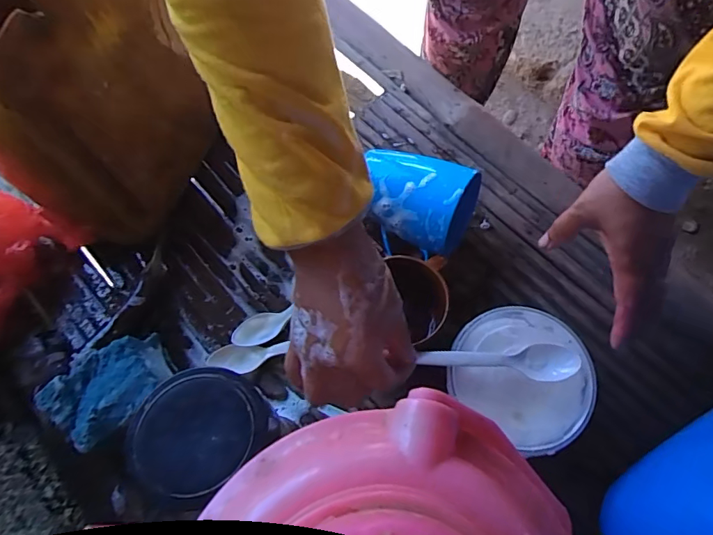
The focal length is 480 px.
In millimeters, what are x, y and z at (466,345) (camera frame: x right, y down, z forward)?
(92, 66, 396)

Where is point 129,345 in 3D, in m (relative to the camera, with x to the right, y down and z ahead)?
(-0.191, 0.067, 0.428)

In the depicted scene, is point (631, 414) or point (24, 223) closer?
point (631, 414)

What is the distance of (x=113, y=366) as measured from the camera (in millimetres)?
418

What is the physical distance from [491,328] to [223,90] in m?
0.271

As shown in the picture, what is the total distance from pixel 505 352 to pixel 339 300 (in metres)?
0.164

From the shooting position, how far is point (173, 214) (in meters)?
0.518

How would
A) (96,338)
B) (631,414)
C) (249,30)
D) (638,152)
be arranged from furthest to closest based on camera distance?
(96,338) > (631,414) > (638,152) > (249,30)

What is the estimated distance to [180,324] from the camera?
0.480m

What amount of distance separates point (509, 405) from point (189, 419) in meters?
0.242

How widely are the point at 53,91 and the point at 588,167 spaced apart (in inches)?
23.00

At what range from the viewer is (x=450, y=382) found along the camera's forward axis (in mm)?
384

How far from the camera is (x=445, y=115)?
562mm

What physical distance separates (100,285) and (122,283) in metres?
0.029

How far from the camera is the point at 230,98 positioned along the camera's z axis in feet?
0.905

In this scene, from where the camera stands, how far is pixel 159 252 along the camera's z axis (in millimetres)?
502

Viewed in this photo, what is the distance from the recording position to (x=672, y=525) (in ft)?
0.953

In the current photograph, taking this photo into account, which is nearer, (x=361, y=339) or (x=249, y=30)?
(x=249, y=30)

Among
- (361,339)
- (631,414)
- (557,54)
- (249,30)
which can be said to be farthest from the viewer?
(557,54)

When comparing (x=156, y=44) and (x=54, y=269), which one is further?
(x=54, y=269)

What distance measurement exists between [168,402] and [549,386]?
281 millimetres

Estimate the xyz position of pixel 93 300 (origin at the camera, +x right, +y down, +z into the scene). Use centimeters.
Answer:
(-25.7, 3.3, 50.1)

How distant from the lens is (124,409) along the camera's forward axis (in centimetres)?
40.3
